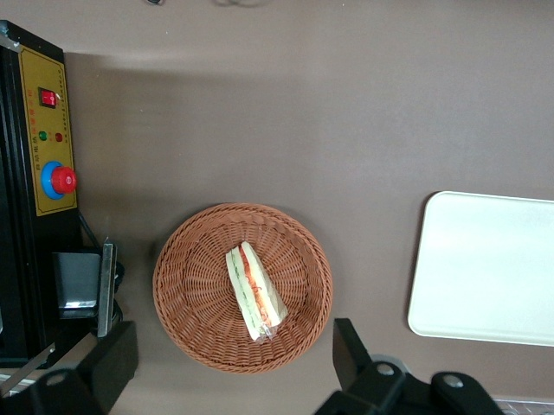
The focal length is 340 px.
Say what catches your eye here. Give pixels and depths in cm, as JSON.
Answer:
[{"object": "sandwich", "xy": [255, 290], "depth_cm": 50.0}, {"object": "round reddish-brown wicker basket", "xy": [190, 286], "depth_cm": 58.9}, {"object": "cream rectangular tray", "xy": [485, 268], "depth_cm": 59.4}, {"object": "red stop button", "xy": [57, 180], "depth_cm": 49.2}]

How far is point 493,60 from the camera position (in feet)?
1.781

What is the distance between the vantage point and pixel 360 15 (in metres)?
0.533

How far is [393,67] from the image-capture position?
1.786 feet

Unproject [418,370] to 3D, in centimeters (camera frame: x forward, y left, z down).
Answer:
(62.7, -26.1, 29.8)

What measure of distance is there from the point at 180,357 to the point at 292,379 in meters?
0.213

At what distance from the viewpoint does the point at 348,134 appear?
56.1cm

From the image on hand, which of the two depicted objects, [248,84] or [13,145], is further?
[248,84]

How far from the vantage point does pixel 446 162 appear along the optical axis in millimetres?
568

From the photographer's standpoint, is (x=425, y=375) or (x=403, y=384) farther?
(x=425, y=375)

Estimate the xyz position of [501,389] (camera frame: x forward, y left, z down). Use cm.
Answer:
(63.2, -42.0, 33.6)

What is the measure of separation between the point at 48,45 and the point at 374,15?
49.8 centimetres

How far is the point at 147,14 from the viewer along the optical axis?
1.746 ft

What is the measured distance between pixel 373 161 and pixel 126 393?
2.058 ft

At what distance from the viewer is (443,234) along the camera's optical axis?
1.917 ft

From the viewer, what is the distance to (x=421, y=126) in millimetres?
559

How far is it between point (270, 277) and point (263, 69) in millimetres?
345
